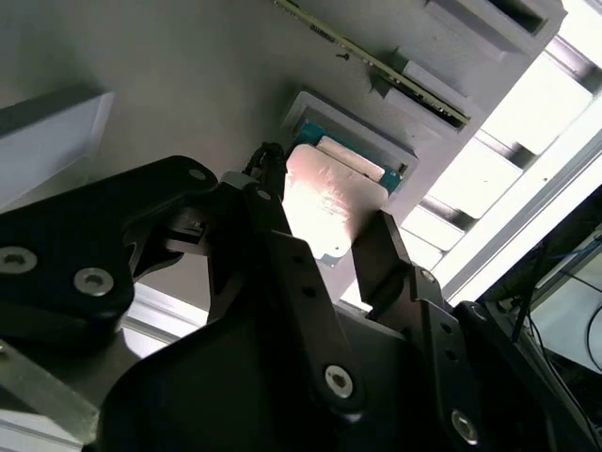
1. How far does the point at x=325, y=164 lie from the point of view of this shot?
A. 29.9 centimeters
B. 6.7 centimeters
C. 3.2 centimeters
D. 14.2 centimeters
D.
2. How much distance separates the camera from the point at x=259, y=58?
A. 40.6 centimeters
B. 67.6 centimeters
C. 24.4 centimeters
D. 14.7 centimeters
D.
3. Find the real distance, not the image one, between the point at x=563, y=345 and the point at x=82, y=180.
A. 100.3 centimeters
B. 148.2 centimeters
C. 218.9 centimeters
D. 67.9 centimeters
B.
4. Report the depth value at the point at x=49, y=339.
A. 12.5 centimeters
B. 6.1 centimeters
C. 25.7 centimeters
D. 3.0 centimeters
B.
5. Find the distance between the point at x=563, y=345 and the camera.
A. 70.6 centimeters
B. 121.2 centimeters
B.
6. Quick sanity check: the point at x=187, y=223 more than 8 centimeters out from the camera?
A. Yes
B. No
A.
